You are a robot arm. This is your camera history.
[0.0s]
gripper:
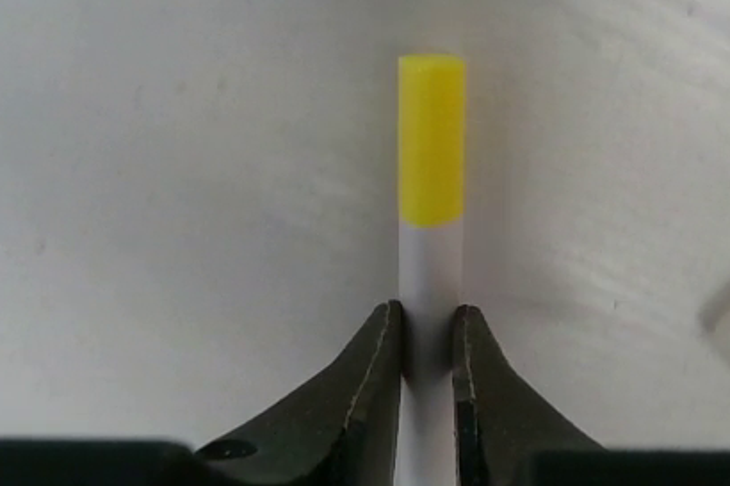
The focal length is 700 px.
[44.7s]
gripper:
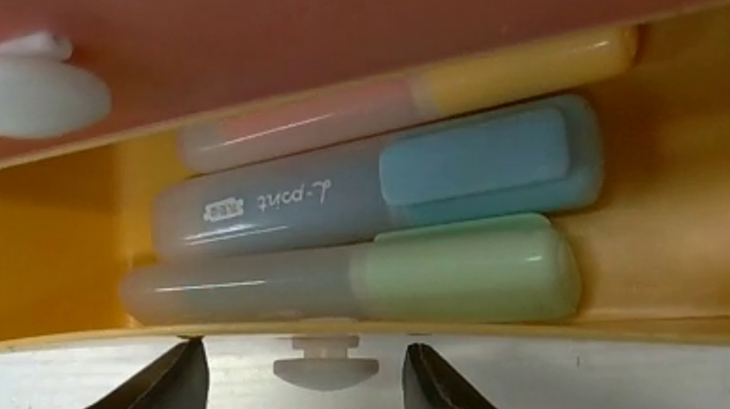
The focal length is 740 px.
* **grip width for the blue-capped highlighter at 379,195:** 2.1 cm.
